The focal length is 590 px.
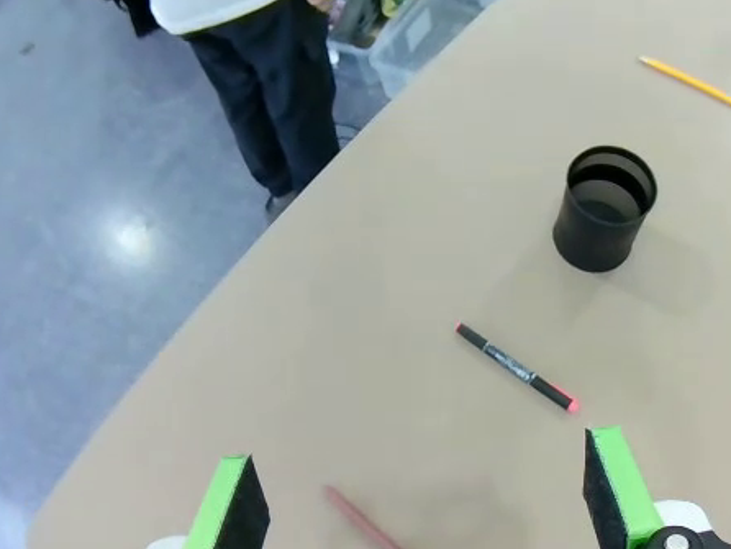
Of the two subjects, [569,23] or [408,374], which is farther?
[569,23]

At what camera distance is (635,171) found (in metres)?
0.502

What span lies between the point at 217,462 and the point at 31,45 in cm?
278.5

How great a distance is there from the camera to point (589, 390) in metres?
0.515

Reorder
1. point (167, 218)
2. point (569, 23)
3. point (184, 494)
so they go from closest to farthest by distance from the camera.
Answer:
point (184, 494) < point (569, 23) < point (167, 218)

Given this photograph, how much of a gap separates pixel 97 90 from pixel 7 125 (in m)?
0.499

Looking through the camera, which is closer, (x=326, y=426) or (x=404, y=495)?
(x=404, y=495)

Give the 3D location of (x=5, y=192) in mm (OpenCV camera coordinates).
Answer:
(-1462, -338, 2098)

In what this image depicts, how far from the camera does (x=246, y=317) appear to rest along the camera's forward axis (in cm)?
60.7

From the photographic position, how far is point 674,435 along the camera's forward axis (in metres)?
0.482

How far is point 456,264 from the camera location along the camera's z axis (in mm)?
590

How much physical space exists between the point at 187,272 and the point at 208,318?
4.010 feet

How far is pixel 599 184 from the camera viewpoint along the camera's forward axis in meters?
0.538

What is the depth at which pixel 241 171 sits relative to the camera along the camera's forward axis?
1887mm

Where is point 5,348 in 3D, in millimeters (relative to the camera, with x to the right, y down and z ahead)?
(-1257, 242, 1803)

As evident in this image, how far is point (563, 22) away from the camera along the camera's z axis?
70.3 centimetres

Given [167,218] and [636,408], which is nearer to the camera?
[636,408]

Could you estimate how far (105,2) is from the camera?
8.128 ft

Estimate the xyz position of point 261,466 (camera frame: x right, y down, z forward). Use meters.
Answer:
(-0.101, 0.181, 0.542)

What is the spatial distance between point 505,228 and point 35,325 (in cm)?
177.6

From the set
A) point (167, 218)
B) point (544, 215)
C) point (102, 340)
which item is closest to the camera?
point (544, 215)

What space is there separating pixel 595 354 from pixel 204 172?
1.636 metres

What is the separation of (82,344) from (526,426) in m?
1.621
